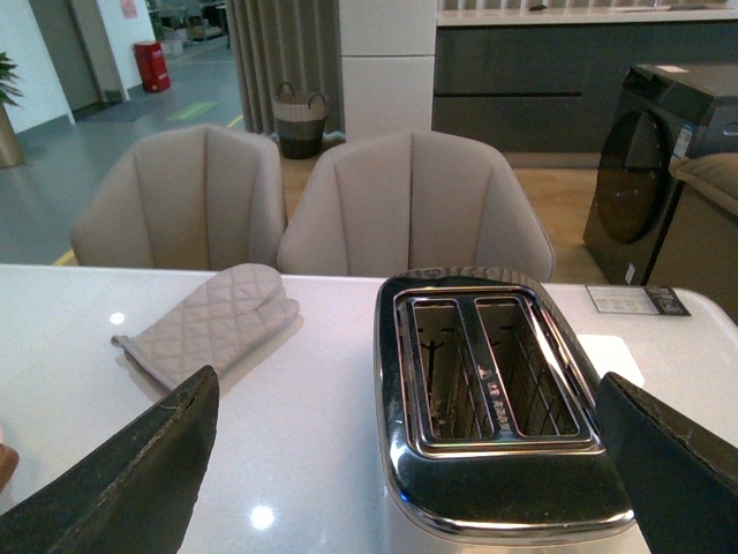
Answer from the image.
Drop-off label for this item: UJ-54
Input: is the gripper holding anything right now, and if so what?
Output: Nothing, it's empty
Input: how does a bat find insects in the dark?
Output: Most insect-eating bats use echolocation, making high-pitched calls and listening for the echoes.
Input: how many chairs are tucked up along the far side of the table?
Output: Two chairs
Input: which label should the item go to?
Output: The item should go to UJ-54.
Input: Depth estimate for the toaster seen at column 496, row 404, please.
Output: 298 mm
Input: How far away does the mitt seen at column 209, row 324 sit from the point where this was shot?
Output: 626 mm
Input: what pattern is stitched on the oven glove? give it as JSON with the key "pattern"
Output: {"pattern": "quilted diamonds"}
